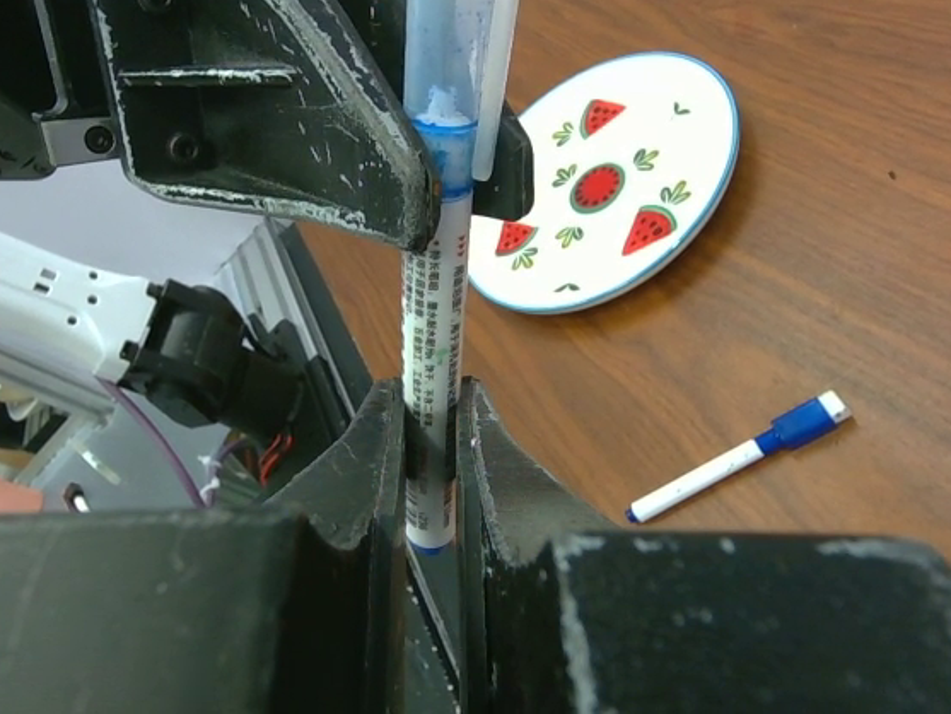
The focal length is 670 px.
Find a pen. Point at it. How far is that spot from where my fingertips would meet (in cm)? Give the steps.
Where the fingertips would meet: at (432, 395), depth ~ 14.9 cm
Pen: at (818, 415), depth ~ 29.2 cm
Ahead = object depth - fingertip depth = 29.2 - 14.9 = 14.3 cm
Right of the fingertips ~ 16.8 cm
Down from the fingertips ~ 2.6 cm
Total distance = sqrt(ahead**2 + right**2 + down**2) = sqrt(14.3**2 + 16.8**2 + 2.6**2) = 22.2 cm
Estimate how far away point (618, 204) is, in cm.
43.1
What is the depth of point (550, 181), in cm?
48.4
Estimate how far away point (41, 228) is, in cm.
68.8
